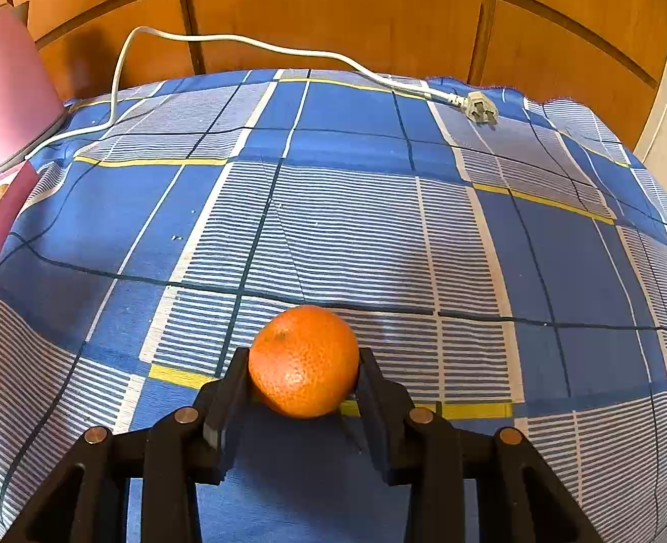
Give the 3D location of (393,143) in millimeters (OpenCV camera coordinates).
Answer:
(49, -101, 230)

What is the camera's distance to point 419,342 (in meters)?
0.13

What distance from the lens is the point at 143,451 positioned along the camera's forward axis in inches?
2.33

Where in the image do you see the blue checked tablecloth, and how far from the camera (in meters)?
[360, 204], 0.186 meters

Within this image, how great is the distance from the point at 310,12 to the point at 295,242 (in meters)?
0.33

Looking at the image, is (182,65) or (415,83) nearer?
(415,83)

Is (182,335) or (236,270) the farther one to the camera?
(236,270)

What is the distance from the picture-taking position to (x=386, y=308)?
0.473 feet

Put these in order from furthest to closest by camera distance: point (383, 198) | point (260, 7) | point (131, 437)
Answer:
point (260, 7), point (383, 198), point (131, 437)

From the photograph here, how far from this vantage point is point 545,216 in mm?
194

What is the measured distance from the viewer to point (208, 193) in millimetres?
188

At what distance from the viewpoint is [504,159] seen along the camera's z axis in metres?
0.23

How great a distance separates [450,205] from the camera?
0.19 meters

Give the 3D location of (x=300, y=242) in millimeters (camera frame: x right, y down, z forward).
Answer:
(-18, -16, 166)

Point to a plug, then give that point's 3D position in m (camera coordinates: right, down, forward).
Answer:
(481, 108), at (0.157, -0.167, 0.262)

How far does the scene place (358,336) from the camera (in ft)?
0.44

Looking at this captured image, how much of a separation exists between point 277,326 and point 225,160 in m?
0.16

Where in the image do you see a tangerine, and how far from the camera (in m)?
(304, 350), 0.095 m

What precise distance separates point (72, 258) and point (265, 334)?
15.4 centimetres
